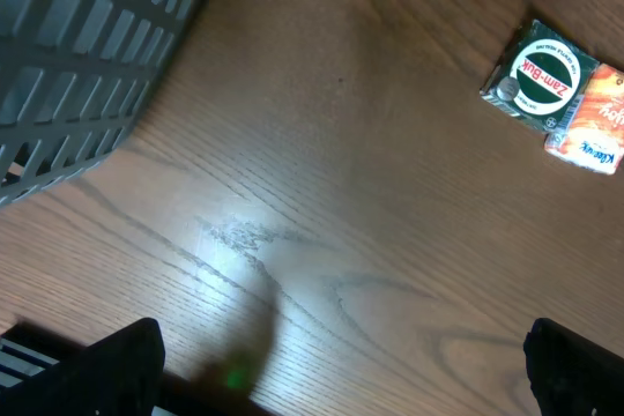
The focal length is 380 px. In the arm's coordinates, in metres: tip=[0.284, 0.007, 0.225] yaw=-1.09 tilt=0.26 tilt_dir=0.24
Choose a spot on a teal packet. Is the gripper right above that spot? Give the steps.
Teal packet: pixel (537, 80)
Where the gripper would land: (323, 192)
Error right in the picture ≈ 0.165 m
Error up in the picture ≈ 0.093 m
Picture right, in the arm's axes = (cos(yaw), sin(yaw)) = (cos(-1.09), sin(-1.09)) = (0.462, -0.887)
Picture up, in the arm's axes = (-sin(yaw), cos(yaw)) = (0.887, 0.462)
Move = error right * picture right + error up * picture up = 0.165 * (0.462, -0.887) + 0.093 * (0.887, 0.462) = (0.159, -0.103) m
New position = tip + move = (0.284, 0.007) + (0.159, -0.103) = (0.443, -0.096) m
Length of the move = sqrt(0.159^2 + (-0.103)^2) = 0.189 m
Lined up (within 0.02 m)? 0.189 >= 0.02, so no
